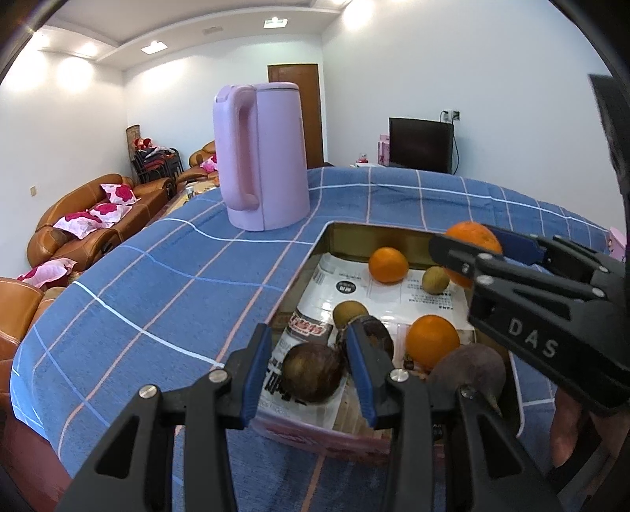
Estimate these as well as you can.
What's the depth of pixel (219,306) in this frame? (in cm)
21.0
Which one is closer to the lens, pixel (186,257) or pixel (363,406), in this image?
pixel (363,406)
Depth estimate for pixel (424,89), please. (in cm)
135.9
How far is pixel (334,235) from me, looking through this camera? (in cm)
24.8
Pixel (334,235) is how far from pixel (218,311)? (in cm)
13.8
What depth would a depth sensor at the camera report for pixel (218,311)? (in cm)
20.5
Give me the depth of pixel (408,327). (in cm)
17.8
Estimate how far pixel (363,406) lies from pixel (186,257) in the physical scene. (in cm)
27.7
